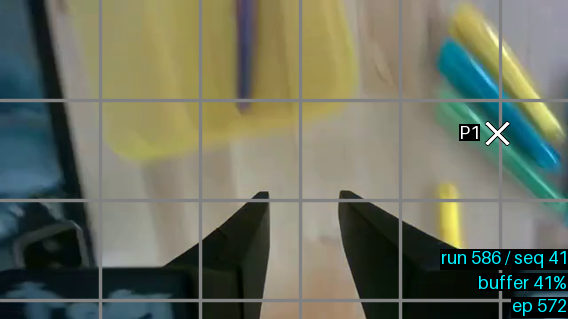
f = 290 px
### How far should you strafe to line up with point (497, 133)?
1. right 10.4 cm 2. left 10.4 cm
1

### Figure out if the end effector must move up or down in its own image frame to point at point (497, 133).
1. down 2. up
2

